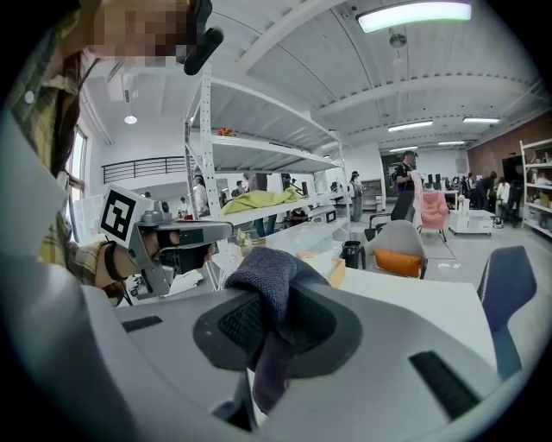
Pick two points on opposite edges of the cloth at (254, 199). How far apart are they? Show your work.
Actual span ≈ 53.1 cm
Endpoints: (225, 205), (296, 192)
Apparent span = √((296 − 225)² + (205 − 192)²) = 72 px
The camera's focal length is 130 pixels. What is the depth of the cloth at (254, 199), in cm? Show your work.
Distance from the camera = focal length × actual span / apparent span = 130 × 53.1 / 72 = 95.9 cm
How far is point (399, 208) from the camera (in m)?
1.31
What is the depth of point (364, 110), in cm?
234.3
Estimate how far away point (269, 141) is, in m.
1.59
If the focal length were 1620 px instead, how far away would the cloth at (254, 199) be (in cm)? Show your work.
Distance from the camera = focal length × actual span / apparent span = 1620 × 53.1 / 72 = 1194.8 cm
